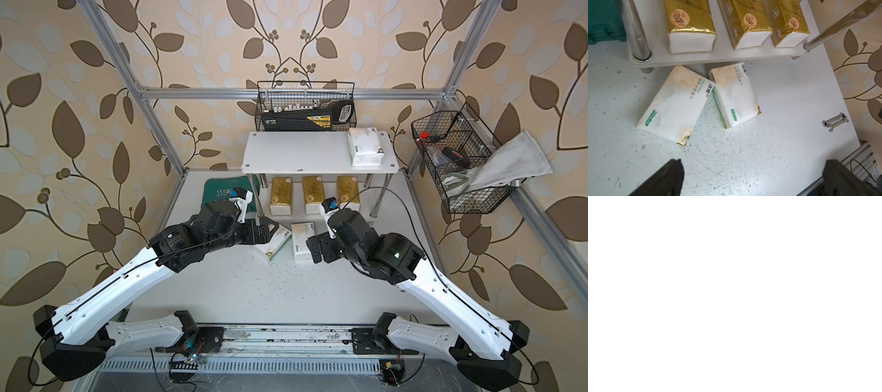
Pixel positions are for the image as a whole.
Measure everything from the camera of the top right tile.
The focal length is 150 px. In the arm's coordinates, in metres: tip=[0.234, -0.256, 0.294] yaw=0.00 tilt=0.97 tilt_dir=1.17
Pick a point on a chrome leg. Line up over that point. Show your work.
Chrome leg: at (635, 18)
Spot straight below the gripper: (689, 154)
Gap right in the picture ≈ -0.109 m
Gap up in the picture ≈ 0.147 m
Picture right, in the arm's axes = (cos(yaw), sin(yaw)) = (cos(0.00), sin(0.00)) = (1.000, 0.000)
Picture up, in the arm's axes = (-sin(yaw), cos(yaw)) = (0.000, 1.000)
Move = gap right * picture right + gap up * picture up = -0.109 * (1.000, 0.000) + 0.147 * (0.000, 1.000) = (-0.109, 0.147) m
Target = tip + move = (0.234, -0.256) + (-0.109, 0.147) = (0.125, -0.109) m
Length of the move = sqrt((-0.109)^2 + 0.147^2) = 0.183 m
Lined up before moving (within 0.02 m)? 0.183 >= 0.02, so no
